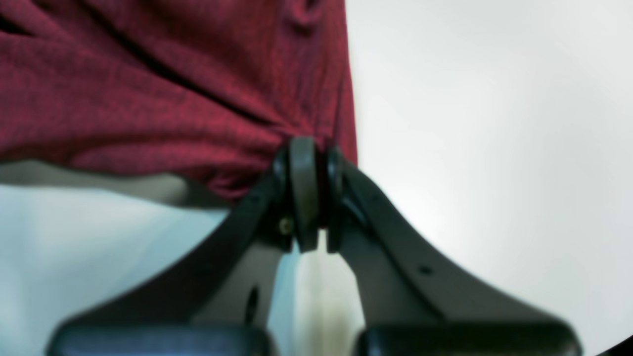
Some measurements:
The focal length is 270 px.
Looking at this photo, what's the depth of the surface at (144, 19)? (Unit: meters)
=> Somewhere near 0.117 metres.
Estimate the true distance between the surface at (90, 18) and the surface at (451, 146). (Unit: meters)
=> They're about 0.198 metres apart.
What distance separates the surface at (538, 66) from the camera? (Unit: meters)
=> I'd estimate 0.189 metres.
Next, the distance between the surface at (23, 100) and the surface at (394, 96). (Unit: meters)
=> I'd say 0.179 metres.
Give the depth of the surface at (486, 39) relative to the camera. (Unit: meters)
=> 0.183 metres or so.
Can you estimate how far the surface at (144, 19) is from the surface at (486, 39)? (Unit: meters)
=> My estimate is 0.203 metres.
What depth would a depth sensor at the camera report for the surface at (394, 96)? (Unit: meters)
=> That's 0.165 metres.
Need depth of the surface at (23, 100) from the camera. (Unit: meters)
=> The camera is 0.111 metres from the surface at (23, 100).
